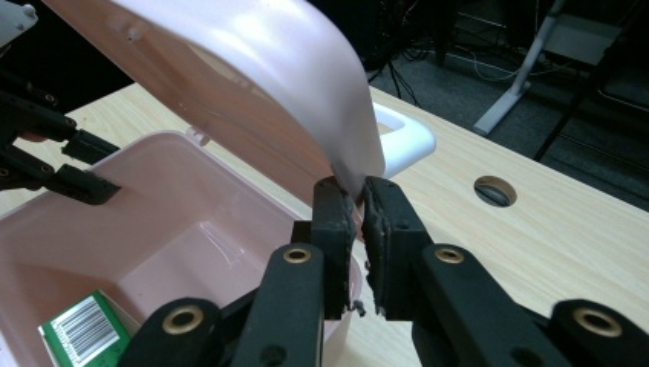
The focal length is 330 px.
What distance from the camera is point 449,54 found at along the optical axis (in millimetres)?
1832

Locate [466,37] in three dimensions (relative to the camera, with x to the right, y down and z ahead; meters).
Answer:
(0.825, -0.845, 1.919)

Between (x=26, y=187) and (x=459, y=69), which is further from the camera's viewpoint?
(x=459, y=69)

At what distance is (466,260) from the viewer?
0.067 meters

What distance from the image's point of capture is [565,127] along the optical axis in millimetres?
1437

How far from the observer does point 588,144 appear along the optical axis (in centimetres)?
136.6

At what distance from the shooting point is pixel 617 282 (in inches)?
12.78

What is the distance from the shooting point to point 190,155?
286mm

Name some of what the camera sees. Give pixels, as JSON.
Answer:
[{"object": "white handle", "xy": [401, 138]}]

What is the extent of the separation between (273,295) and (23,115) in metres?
0.270

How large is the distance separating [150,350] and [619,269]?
43.5cm

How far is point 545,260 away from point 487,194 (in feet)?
0.329

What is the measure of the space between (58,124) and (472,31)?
7.264 feet

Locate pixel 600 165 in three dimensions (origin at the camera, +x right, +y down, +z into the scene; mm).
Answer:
(1085, -67, 1293)

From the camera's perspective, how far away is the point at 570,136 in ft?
4.600

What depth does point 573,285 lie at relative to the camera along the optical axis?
322 mm

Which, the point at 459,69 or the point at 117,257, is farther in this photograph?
the point at 459,69

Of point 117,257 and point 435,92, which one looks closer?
point 117,257
